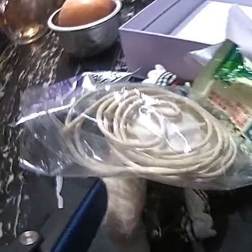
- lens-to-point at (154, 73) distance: 0.206 m
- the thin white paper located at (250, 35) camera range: 0.170 m
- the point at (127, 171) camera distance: 0.127 m
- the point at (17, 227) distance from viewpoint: 0.210 m
